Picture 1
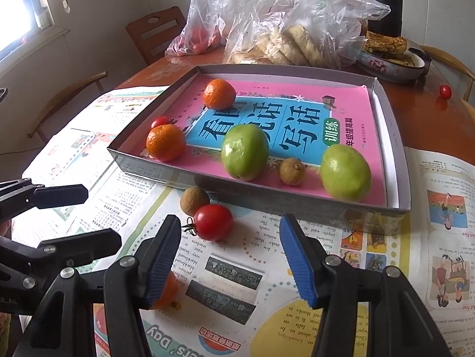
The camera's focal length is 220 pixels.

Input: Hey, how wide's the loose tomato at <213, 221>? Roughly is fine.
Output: approx. 31 millimeters
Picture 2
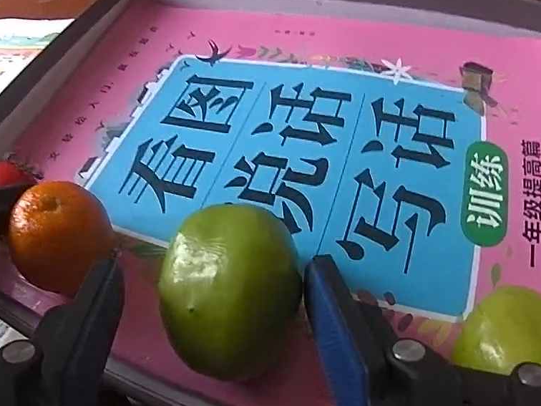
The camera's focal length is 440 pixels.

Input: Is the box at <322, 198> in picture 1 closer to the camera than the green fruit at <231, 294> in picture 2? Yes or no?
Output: no
